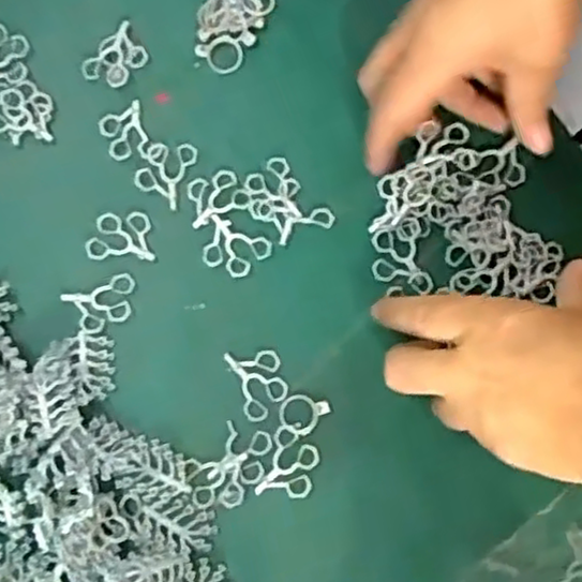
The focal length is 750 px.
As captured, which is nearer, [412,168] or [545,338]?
[545,338]

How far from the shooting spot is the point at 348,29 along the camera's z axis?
15.84 inches

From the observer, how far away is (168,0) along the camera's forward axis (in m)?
0.411

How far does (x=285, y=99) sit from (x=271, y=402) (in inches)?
6.27

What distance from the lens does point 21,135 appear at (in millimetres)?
401

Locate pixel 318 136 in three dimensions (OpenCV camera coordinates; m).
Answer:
(0.015, -0.081, 0.394)

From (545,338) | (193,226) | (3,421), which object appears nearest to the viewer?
(545,338)

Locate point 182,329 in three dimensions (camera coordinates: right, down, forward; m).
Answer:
(-0.055, 0.020, 0.382)

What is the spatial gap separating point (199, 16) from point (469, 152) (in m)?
0.161

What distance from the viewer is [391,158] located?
1.230ft

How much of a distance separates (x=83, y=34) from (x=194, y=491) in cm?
24.9

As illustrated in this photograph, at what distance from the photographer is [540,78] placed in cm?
33.5

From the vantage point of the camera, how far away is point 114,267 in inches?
15.26

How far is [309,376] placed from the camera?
0.374 metres

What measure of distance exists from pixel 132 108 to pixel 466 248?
190 mm

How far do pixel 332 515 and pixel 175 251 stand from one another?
6.04 inches

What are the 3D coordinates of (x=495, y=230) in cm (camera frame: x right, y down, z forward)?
(10.2, -3.0, 37.0)

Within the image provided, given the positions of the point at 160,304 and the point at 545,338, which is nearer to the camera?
the point at 545,338

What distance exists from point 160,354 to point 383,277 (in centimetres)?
11.9

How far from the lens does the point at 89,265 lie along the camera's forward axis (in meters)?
0.388

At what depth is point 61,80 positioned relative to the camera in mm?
404

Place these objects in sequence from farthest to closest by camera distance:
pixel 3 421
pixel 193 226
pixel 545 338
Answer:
1. pixel 193 226
2. pixel 3 421
3. pixel 545 338
